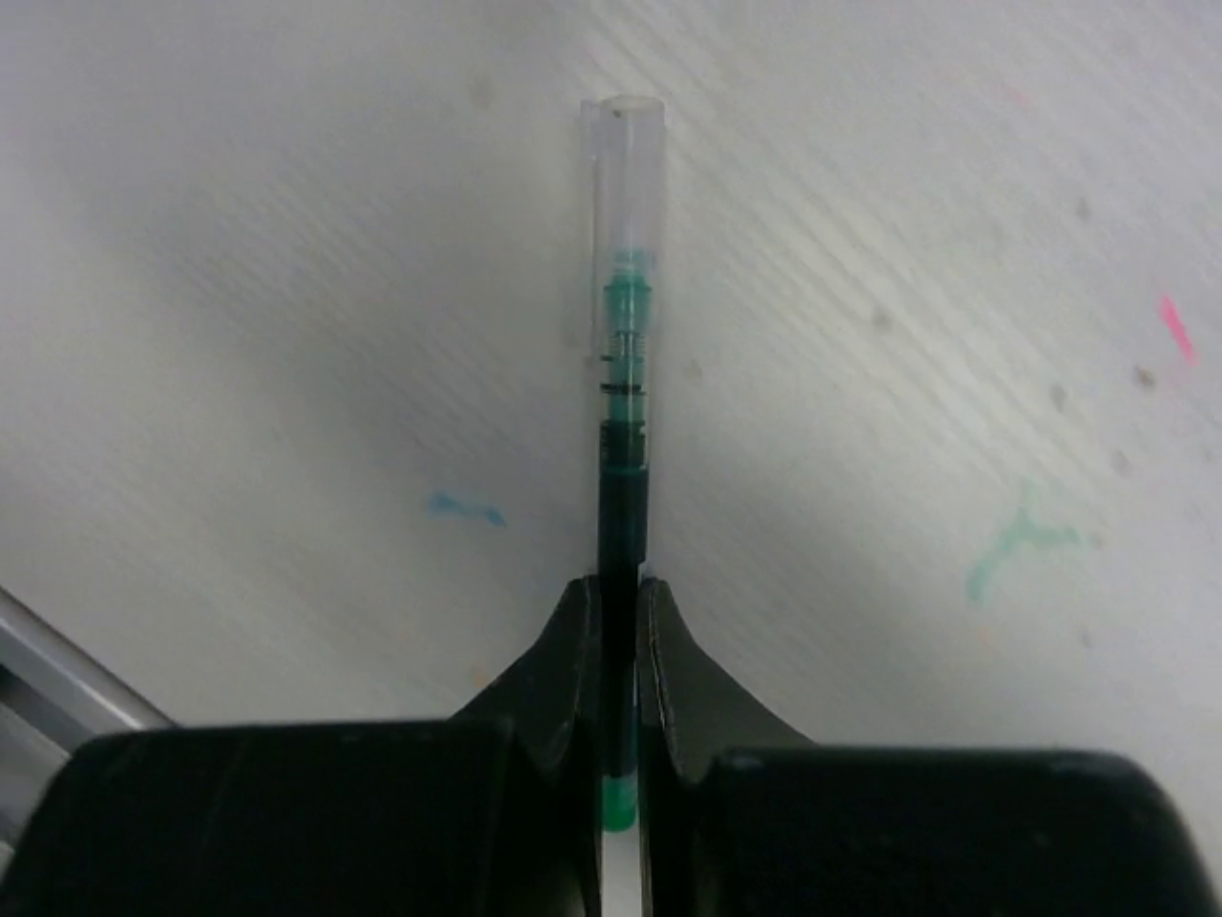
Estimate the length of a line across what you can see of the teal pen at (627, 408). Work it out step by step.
Real span ~ 14.0 cm
Edges: (627, 96), (627, 826)
Apparent span = 826 - 96 = 730 px
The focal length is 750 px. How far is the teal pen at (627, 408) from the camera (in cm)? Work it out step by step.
Distance from the camera = focal length * real span / apparent span = 750 * 14.0 / 730 = 14.4 cm
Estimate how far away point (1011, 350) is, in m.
0.140
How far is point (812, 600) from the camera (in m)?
0.151
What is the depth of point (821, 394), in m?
0.144
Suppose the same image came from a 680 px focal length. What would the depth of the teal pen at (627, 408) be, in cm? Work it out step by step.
Distance from the camera = focal length * real span / apparent span = 680 * 14.0 / 730 = 13.0 cm
